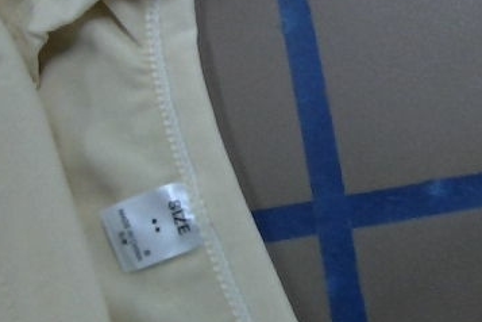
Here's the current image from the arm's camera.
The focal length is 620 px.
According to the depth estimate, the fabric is 20cm from the camera.
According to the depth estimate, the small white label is 18cm from the camera.
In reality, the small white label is 3cm wide.
